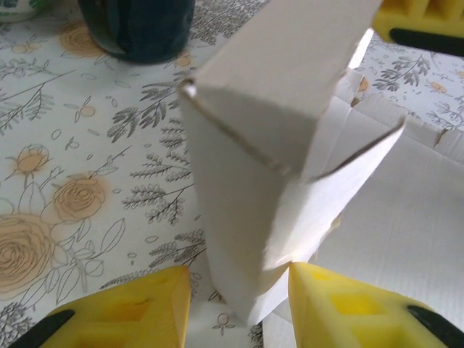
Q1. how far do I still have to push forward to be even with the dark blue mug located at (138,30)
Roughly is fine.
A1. About 15 centimeters.

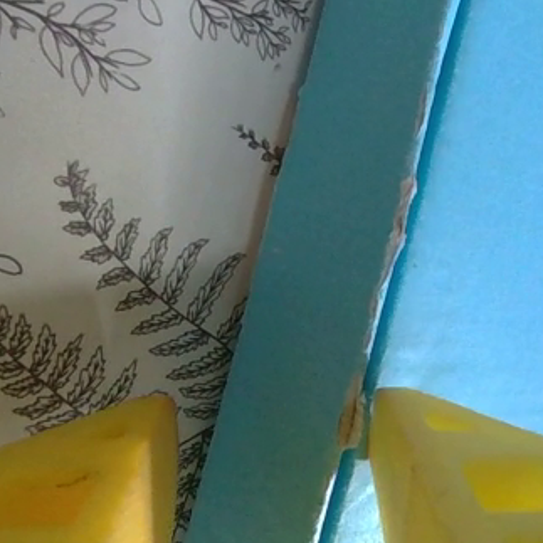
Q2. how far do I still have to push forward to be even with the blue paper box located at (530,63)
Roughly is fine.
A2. About 3 centimeters.

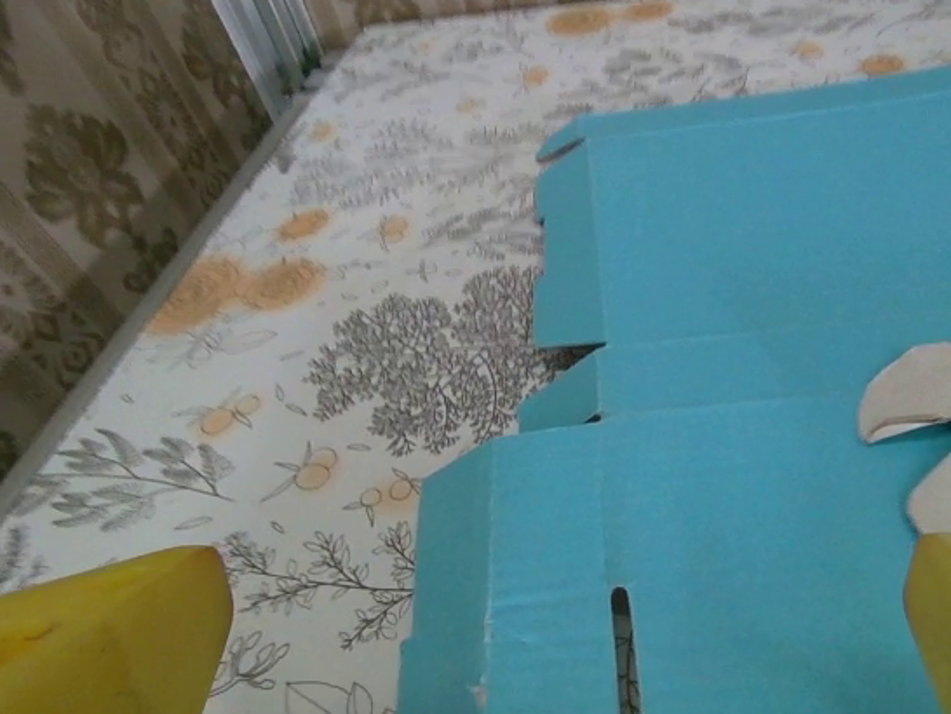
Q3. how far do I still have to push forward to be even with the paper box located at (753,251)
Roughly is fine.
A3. About 14 centimeters.

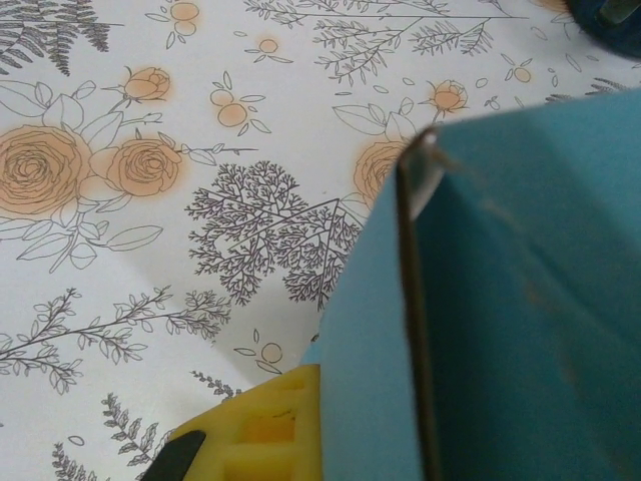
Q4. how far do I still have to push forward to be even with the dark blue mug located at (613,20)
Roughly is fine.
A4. About 15 centimeters.

